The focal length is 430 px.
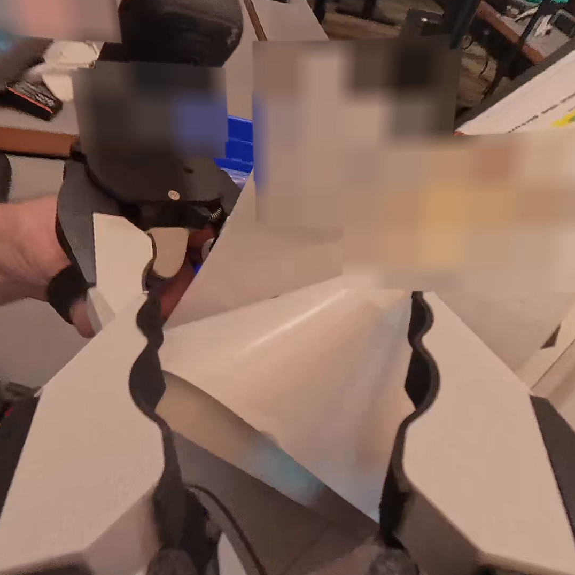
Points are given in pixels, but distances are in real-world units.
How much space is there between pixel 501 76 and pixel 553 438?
2312mm

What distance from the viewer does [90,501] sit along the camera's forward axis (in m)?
0.064

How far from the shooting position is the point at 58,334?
15.83 inches

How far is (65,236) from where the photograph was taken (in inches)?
7.14

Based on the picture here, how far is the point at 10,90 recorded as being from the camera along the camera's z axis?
1.805ft

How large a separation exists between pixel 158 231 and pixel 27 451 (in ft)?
0.546

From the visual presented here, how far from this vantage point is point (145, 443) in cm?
7.4

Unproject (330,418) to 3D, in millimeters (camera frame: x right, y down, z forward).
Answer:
(13, 42, 133)

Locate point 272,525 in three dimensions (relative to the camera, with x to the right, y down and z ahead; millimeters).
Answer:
(-8, 113, 191)

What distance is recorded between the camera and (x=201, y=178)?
236mm

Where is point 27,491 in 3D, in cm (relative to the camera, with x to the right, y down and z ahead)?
(-4.2, 3.3, 6.5)

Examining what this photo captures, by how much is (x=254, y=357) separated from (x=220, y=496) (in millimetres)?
134

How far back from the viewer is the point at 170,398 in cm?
13.0

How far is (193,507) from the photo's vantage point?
290mm

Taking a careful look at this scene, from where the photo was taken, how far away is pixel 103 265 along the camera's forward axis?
18.0 cm
